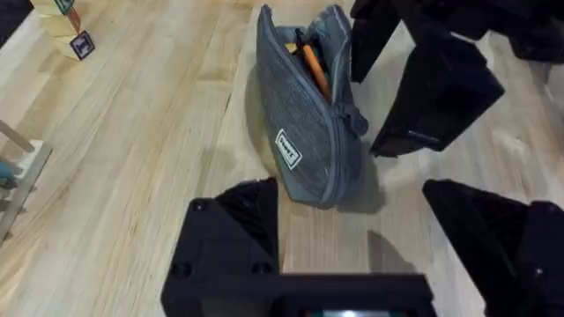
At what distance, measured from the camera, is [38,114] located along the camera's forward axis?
374mm

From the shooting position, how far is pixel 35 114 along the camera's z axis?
37.4 cm

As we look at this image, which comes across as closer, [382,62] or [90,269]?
[90,269]

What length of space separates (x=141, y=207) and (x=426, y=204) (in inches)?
11.41

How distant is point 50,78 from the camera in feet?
1.318

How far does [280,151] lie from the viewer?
322 mm

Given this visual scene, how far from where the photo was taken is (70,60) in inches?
16.52

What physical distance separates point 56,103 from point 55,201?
132 millimetres

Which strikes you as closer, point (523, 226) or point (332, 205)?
point (523, 226)

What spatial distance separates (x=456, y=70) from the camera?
17.2 centimetres

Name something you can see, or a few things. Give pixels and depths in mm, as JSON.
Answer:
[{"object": "bag", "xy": [303, 114], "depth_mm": 289}]

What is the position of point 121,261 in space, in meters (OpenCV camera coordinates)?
(-0.145, 0.092, 0.294)

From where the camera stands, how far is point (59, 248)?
29.8 cm

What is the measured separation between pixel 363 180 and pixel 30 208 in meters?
0.338

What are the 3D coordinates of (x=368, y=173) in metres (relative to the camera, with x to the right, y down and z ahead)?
(0.097, 0.012, 0.349)

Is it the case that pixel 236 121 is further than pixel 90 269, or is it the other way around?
pixel 236 121

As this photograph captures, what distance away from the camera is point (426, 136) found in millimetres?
210

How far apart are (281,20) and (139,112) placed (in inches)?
9.63
